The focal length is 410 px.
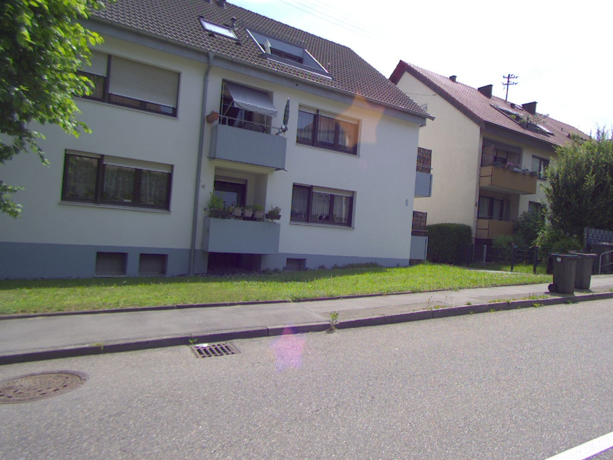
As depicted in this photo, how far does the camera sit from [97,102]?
37.8 feet

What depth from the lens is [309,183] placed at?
1492cm

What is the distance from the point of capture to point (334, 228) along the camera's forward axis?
50.2ft

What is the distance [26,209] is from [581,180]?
783 inches

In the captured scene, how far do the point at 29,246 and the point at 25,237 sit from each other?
0.22 metres

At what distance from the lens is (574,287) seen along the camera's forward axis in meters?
9.23

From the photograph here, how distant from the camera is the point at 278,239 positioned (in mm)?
14251

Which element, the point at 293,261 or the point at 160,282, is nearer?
the point at 160,282

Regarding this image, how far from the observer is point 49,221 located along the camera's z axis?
1119 centimetres

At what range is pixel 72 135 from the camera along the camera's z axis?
11267 millimetres

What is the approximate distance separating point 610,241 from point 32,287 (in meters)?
17.7

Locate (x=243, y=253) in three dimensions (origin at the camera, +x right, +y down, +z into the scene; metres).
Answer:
(-2.20, 0.80, 14.89)

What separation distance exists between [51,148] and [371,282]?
344 inches

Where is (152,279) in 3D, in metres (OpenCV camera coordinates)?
(-3.06, 0.95, 8.63)

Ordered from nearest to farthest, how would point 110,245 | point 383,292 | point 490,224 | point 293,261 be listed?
point 383,292
point 110,245
point 293,261
point 490,224

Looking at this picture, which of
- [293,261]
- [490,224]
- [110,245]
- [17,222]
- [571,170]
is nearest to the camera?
[17,222]

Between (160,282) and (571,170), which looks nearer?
(160,282)

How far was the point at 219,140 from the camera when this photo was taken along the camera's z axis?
40.6 ft

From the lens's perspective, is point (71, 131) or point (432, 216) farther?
point (432, 216)

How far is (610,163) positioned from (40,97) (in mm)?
19732

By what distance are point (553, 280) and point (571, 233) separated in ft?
36.1

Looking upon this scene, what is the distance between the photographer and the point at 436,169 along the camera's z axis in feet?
77.4

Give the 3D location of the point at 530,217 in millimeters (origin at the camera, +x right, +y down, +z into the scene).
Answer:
(11659, -606, 20676)
